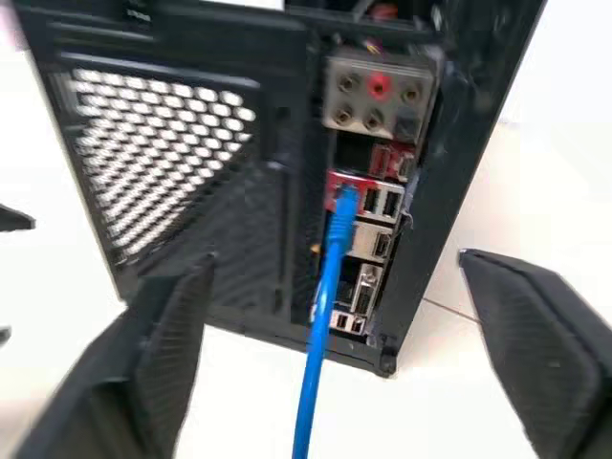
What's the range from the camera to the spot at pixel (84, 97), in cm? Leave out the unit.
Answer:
16.7
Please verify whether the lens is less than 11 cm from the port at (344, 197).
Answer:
no
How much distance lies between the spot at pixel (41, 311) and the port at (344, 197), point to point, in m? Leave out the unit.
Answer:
0.222
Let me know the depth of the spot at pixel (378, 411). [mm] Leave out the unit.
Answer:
219
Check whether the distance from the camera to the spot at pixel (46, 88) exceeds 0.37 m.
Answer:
no
